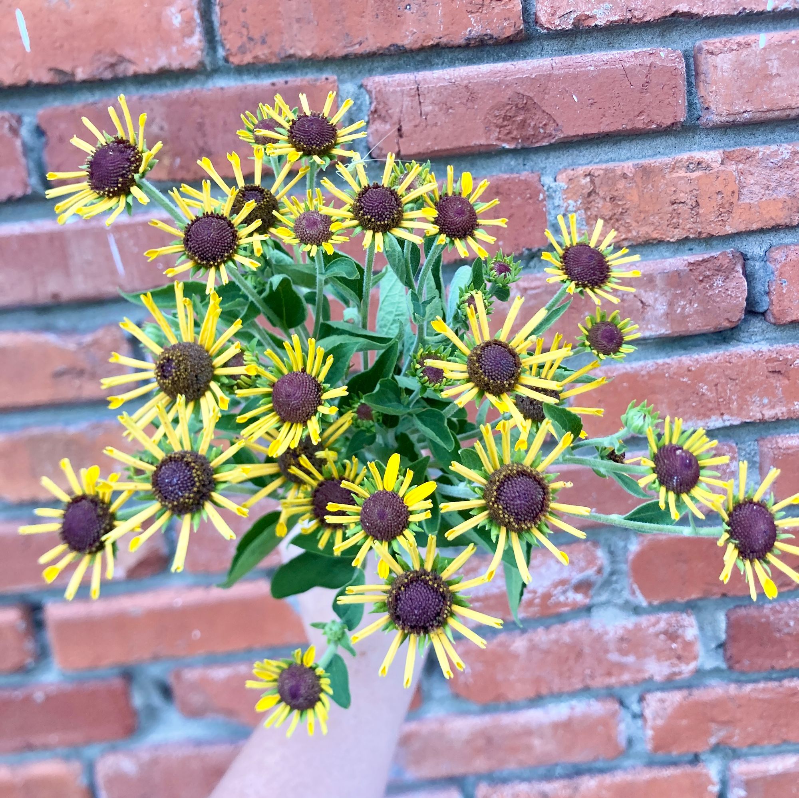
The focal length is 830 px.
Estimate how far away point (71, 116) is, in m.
0.477
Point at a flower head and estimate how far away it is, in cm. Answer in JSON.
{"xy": [107, 170], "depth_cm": 32.8}
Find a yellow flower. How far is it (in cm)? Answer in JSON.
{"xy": [421, 607], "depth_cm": 31.8}
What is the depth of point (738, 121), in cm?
48.4
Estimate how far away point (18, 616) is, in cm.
55.9
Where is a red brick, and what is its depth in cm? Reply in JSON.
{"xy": [526, 102], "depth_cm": 47.8}
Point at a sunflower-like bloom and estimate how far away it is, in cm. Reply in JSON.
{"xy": [177, 480], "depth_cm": 32.0}
